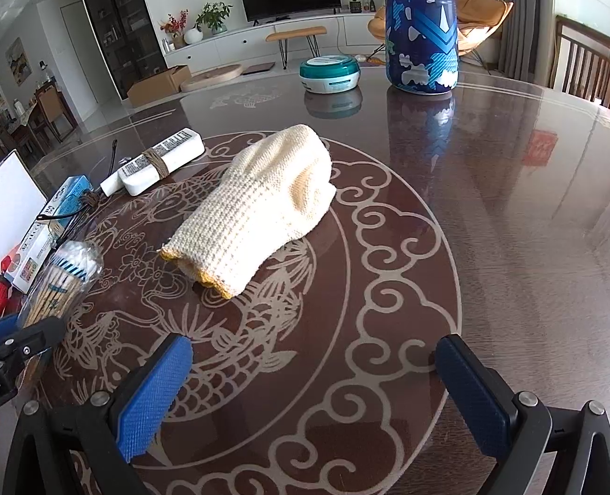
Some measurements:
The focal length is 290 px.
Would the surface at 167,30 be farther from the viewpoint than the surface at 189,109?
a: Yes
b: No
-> a: Yes
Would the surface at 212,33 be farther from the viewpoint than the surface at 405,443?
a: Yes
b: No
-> a: Yes
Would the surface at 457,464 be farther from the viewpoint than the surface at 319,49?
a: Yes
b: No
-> b: No
